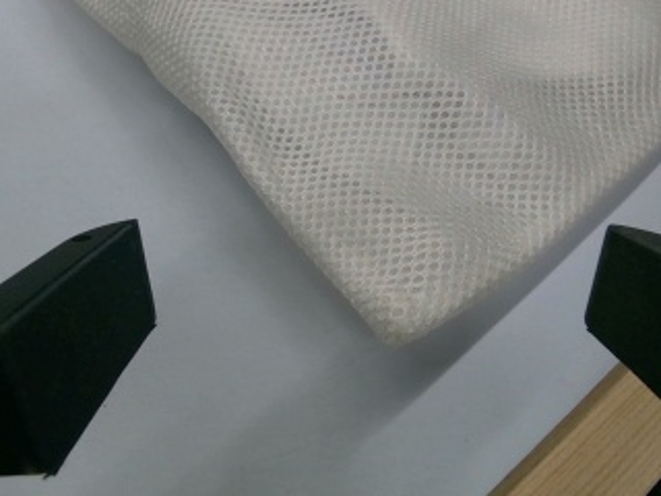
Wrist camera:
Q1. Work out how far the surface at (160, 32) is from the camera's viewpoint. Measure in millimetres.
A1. 191 millimetres

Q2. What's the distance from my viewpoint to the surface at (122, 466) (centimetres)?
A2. 15.0 centimetres

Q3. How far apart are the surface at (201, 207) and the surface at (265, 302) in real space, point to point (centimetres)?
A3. 5.5 centimetres

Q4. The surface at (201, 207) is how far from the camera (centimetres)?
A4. 19.8 centimetres

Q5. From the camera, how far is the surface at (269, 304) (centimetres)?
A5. 17.5 centimetres

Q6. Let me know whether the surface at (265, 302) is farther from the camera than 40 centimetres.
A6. nope

